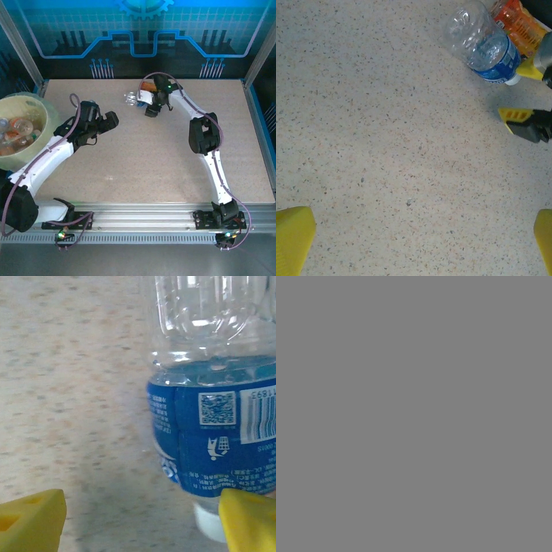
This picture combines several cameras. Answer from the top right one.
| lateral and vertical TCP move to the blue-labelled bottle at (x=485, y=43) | Right by 8.1 cm, up by 5.0 cm. |
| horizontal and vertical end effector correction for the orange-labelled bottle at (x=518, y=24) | Right by 14.8 cm, up by 7.3 cm. |
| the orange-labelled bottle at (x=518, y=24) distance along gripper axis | 33.4 cm. |
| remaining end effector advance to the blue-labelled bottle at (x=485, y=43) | 26.0 cm. |
